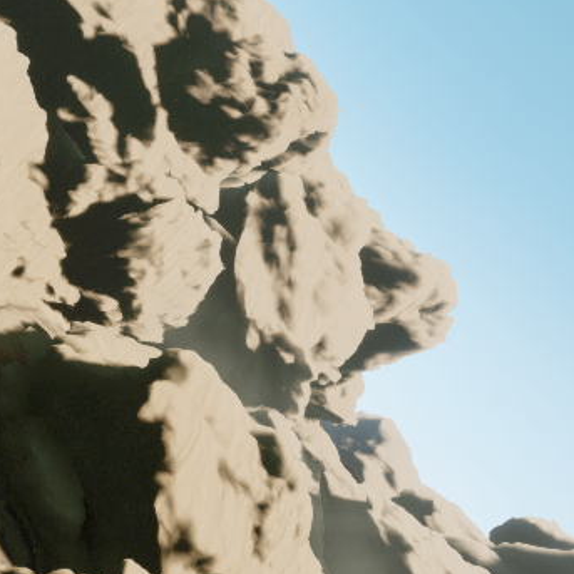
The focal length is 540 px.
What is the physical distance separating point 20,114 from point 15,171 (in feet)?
15.8

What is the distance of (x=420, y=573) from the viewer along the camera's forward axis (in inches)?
2278

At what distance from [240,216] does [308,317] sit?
690 inches

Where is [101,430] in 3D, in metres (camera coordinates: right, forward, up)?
(-11.04, 30.72, -8.43)

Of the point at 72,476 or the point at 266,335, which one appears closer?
the point at 72,476

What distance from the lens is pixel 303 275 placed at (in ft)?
247

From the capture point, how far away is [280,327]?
227 feet

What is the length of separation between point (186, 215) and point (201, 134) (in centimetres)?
912

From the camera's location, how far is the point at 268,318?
224 ft

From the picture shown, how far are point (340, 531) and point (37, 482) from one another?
46353 mm

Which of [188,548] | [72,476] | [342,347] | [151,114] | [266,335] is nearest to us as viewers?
[188,548]

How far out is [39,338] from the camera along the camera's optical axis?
130ft

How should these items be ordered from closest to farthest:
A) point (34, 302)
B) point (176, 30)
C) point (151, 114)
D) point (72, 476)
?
point (72, 476), point (34, 302), point (151, 114), point (176, 30)

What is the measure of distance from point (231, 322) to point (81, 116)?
104ft

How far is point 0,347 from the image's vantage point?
114 feet

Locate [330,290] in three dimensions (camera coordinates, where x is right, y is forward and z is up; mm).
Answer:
(5596, 77300, -223)

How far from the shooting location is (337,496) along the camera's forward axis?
220 ft

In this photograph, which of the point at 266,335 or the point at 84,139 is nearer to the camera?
the point at 84,139

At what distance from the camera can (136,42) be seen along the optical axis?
49684 mm

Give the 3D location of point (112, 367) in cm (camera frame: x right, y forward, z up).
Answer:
(-1104, 3270, -500)

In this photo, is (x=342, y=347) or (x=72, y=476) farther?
(x=342, y=347)

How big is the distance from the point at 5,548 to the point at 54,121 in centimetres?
4001

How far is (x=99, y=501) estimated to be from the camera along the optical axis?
2930cm
